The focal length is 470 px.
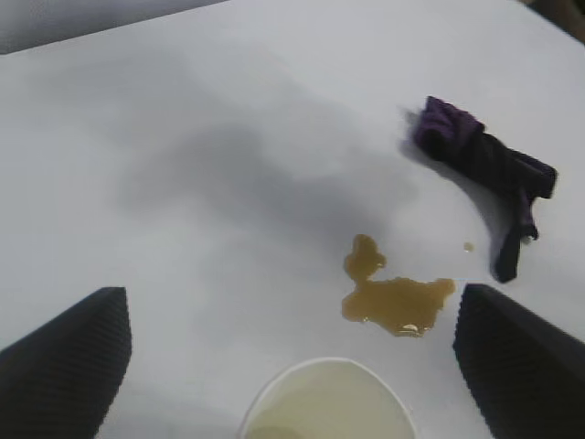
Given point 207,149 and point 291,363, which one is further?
point 207,149

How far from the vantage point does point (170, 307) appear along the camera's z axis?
248 mm

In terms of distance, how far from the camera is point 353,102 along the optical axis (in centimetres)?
38.1

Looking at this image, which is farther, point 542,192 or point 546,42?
point 546,42

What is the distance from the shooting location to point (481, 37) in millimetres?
498

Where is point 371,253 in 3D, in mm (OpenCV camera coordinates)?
(47, 30, 304)

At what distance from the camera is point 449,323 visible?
292mm

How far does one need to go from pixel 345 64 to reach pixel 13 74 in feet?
0.818

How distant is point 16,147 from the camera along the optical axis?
27.5 centimetres

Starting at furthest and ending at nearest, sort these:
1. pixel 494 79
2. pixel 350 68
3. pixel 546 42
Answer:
pixel 546 42 > pixel 494 79 > pixel 350 68

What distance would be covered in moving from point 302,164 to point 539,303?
0.185 m

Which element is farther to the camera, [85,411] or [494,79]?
[494,79]

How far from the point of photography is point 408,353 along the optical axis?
27.5 centimetres

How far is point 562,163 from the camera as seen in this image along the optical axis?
409 mm

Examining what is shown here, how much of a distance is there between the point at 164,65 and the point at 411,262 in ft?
0.747

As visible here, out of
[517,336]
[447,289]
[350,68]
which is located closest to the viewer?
[517,336]

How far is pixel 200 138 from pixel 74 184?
3.35 inches

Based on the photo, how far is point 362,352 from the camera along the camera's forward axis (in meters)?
0.267

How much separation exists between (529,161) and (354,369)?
232mm

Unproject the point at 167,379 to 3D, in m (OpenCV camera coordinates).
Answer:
(-0.063, 0.083, 0.228)

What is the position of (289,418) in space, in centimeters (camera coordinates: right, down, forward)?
(-0.4, 10.3, 23.2)

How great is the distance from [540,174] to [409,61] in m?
0.163

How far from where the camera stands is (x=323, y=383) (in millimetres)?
208
